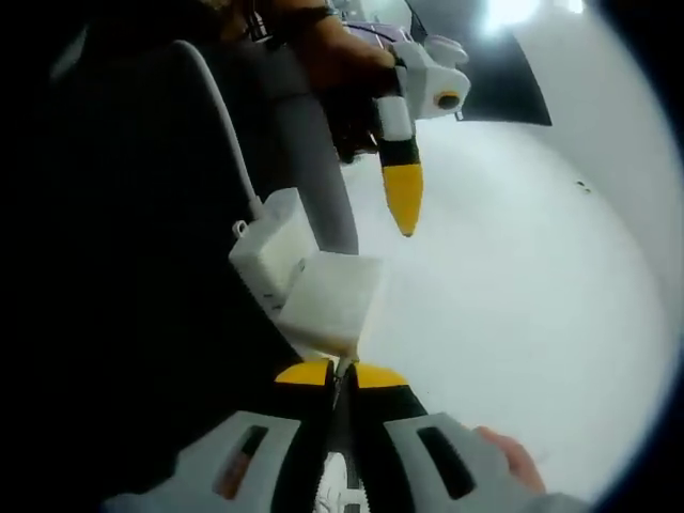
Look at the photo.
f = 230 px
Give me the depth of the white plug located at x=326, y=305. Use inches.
4.8in
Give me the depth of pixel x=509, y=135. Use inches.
52.2in
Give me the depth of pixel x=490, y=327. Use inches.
21.7in
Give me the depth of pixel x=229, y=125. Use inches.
4.3in
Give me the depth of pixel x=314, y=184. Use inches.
14.0in
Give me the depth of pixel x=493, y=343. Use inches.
20.4in
